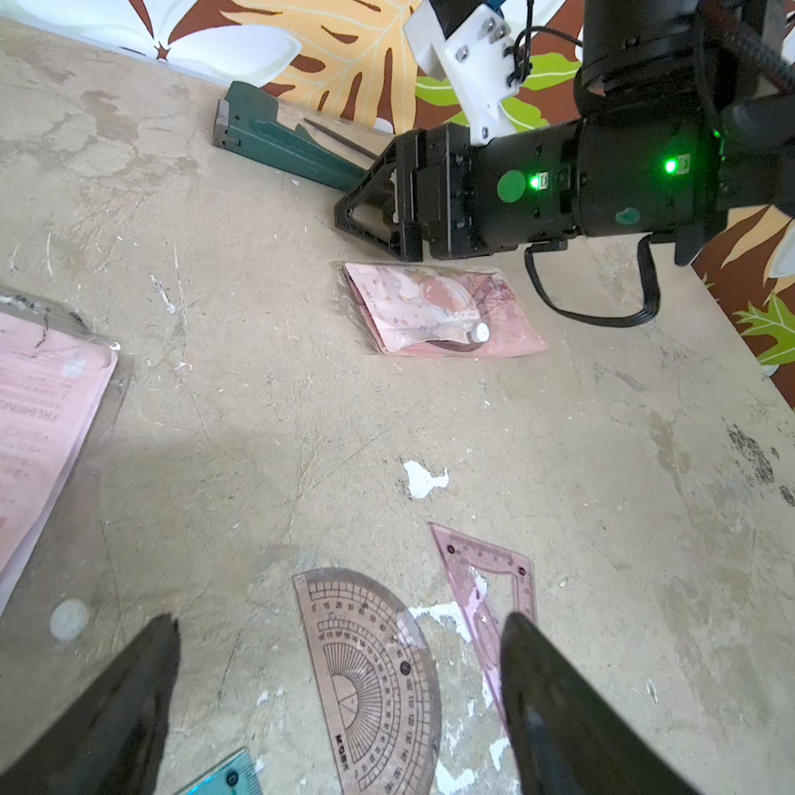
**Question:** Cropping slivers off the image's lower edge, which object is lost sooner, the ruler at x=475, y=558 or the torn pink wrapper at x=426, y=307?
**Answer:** the ruler

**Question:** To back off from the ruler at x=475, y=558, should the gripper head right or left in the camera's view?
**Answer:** left

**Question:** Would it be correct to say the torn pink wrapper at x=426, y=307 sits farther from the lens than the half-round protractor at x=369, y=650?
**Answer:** yes

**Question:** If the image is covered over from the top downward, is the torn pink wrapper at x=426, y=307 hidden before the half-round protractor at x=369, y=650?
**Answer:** yes

